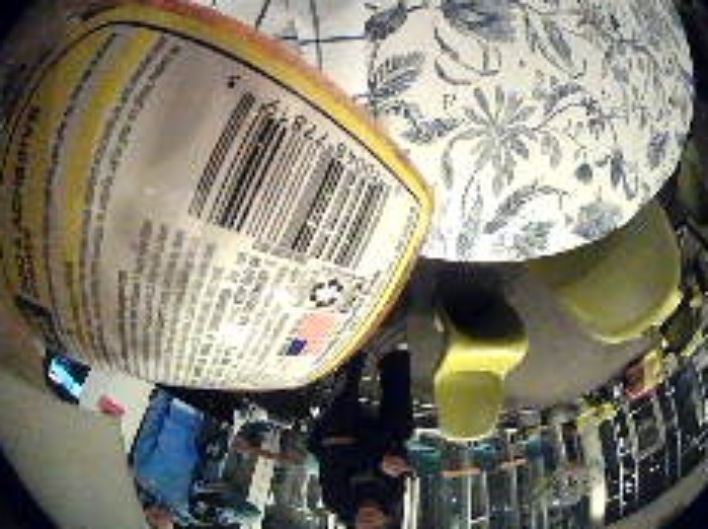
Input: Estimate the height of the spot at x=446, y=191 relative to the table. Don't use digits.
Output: Zero millimetres.
